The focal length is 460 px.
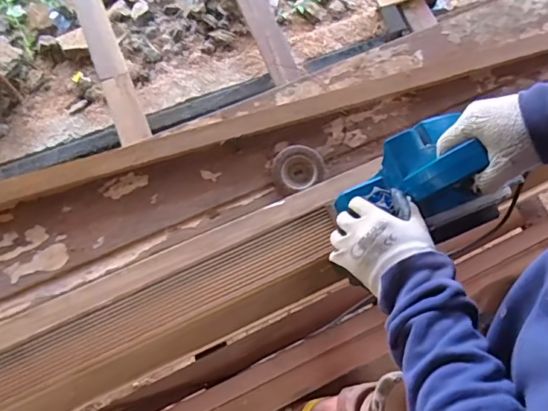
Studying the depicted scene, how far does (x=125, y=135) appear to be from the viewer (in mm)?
1454

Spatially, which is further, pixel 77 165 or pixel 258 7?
pixel 258 7

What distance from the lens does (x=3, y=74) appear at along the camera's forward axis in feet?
8.290

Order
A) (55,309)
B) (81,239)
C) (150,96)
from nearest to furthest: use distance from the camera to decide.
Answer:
(55,309)
(81,239)
(150,96)

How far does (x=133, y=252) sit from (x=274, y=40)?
1049 mm

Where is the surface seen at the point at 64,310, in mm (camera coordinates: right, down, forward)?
(-283, 141, 633)

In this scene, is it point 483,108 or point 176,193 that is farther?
point 176,193

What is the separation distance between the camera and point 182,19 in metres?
2.716

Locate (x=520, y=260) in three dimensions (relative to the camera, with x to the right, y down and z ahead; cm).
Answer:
(70.9, 15.9, 130.3)

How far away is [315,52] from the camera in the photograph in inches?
102.83

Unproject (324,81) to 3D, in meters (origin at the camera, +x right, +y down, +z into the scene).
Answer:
(0.088, -0.217, 0.806)

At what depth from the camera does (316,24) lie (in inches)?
105.94

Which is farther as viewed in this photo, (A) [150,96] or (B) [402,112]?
(A) [150,96]

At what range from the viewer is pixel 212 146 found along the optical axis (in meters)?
0.757

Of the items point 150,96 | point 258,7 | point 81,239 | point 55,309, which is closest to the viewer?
point 55,309

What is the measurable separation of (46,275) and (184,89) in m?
1.973

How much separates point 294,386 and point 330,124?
71.0cm

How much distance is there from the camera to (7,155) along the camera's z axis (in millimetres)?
2470

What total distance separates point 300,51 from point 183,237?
2.099 m

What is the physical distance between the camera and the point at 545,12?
852 mm

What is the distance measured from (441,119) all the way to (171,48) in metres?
2.353

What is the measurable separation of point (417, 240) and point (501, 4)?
0.629 m

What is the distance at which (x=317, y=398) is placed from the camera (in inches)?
45.50
